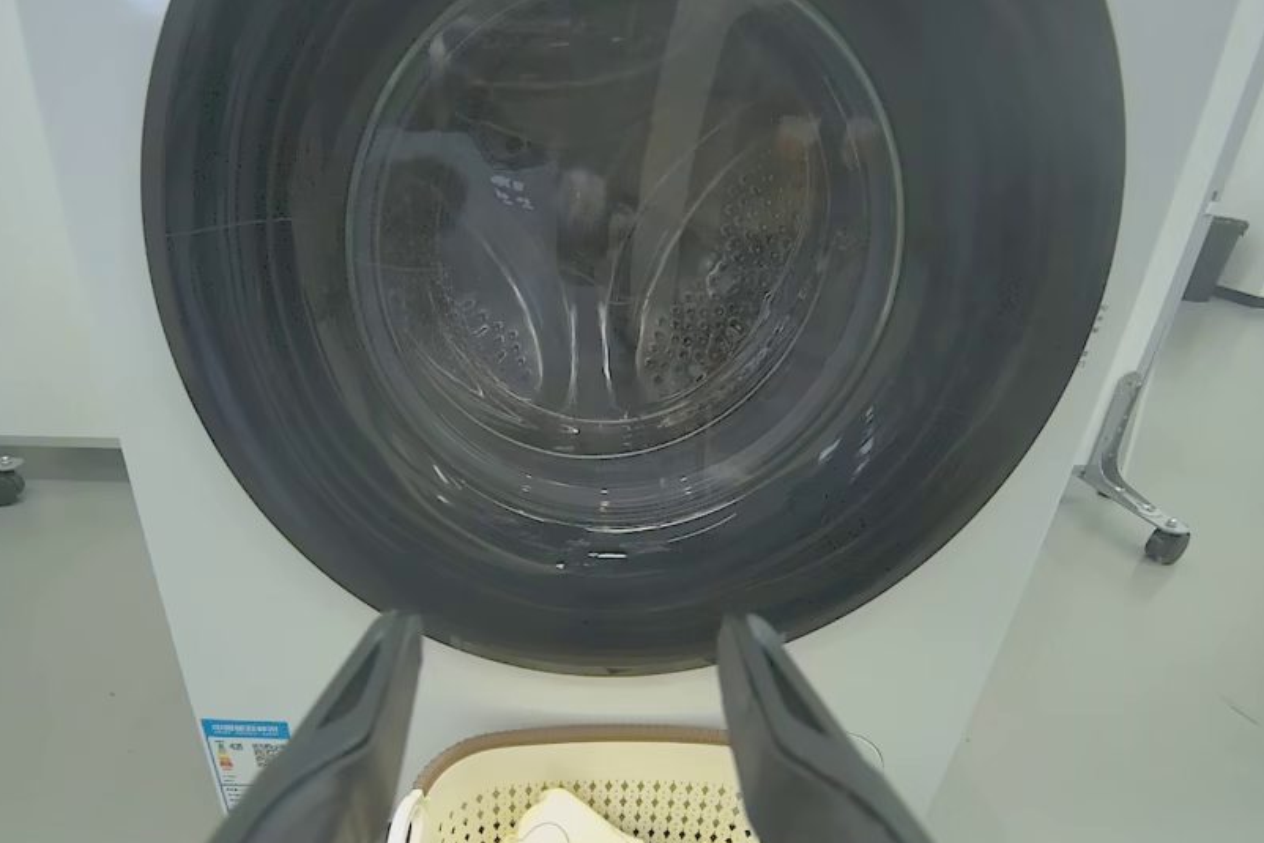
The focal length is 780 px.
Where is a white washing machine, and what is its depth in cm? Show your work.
Location: (593, 262)
Edges: (109, 390), (1097, 390)
Apparent size = 1097 - 109 = 988 px
Real size ~ 57.0 cm
Depth = focal length * real size / apparent size = 780 * 57.0 / 988 = 45.0 cm
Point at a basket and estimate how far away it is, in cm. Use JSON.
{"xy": [650, 774], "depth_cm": 58.1}
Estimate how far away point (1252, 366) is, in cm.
207.8
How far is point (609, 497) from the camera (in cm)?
50.0
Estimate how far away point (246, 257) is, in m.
0.390
